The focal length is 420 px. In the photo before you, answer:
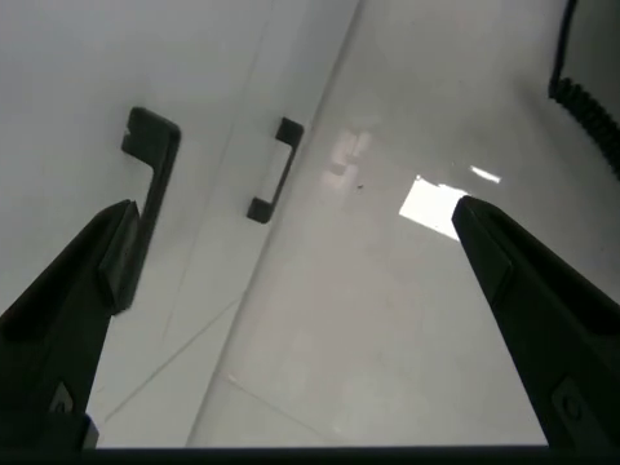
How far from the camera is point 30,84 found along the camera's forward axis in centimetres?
11.4

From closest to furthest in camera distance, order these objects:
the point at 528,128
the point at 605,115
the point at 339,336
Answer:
the point at 605,115
the point at 528,128
the point at 339,336

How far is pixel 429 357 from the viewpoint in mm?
602

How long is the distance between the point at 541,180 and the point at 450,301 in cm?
18.4

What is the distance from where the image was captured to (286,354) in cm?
64.0

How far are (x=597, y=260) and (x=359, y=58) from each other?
0.383m

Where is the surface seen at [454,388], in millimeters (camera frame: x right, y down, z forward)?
(201, 220, 612)

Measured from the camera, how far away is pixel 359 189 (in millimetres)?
563

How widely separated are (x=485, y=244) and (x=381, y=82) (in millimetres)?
450

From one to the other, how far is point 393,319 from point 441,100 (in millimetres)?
291

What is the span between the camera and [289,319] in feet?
2.058

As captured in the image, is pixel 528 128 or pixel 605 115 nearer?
pixel 605 115

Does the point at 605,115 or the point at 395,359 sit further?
the point at 395,359

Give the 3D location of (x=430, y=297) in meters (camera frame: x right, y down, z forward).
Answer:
(0.159, 0.088, 0.579)

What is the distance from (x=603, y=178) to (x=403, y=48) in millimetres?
278

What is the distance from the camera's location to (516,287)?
0.353 feet

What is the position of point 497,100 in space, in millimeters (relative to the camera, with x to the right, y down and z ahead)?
(214, -152, 509)

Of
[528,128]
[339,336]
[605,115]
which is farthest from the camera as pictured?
[339,336]

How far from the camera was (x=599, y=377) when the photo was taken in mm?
80

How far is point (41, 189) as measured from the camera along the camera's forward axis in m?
0.132

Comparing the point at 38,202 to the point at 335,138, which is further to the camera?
the point at 335,138

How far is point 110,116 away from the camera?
0.148 meters

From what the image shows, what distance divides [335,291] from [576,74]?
0.370 m
